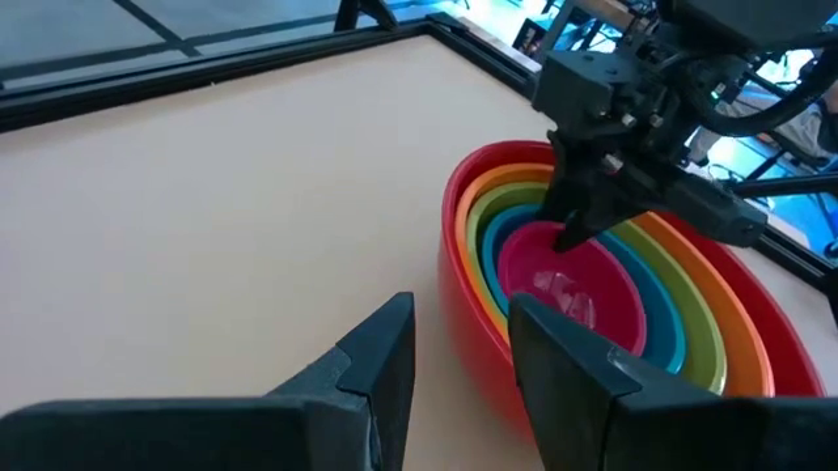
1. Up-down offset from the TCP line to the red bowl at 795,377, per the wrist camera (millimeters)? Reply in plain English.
The end-effector-frame vertical offset from the gripper line to the red bowl at 795,377 comes out to 116 mm down.
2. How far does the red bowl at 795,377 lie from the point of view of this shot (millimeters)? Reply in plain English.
The distance from the camera to the red bowl at 795,377 is 264 mm.
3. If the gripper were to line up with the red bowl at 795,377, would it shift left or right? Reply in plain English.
The lateral correction needed for the red bowl at 795,377 is to the right.
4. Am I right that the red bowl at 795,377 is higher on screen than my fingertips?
No.
